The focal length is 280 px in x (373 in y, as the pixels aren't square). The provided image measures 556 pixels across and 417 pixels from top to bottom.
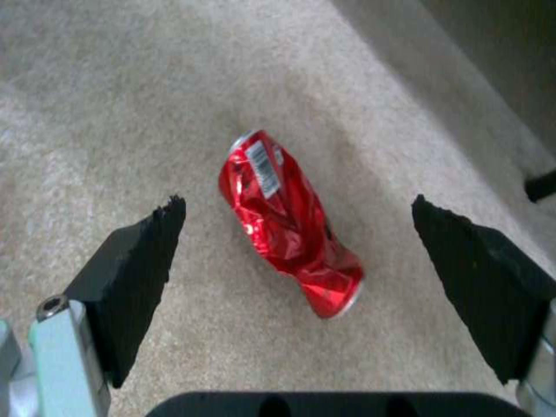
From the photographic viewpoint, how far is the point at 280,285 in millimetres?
249

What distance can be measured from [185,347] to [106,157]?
13.4cm

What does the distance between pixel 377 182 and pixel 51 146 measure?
30.7 centimetres

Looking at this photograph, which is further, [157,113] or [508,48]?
[508,48]

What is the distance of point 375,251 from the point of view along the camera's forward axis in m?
0.291

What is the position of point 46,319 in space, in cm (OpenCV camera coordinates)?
(-5.4, 1.9, 6.4)

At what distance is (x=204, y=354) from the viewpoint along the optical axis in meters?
0.215

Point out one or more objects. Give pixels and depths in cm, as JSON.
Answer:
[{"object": "aluminium can", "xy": [291, 223], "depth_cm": 22.3}]

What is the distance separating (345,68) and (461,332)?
26.1cm

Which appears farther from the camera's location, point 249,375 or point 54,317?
point 249,375

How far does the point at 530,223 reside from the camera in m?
0.384

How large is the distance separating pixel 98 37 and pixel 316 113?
0.221m

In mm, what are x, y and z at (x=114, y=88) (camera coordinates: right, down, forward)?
(-148, -81, 250)

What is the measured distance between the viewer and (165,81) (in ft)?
0.876

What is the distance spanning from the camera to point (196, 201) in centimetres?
24.5

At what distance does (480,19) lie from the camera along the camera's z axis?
478 millimetres

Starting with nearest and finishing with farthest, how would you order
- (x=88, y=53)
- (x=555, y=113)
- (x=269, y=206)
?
(x=269, y=206) < (x=88, y=53) < (x=555, y=113)

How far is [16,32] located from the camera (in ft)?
0.780
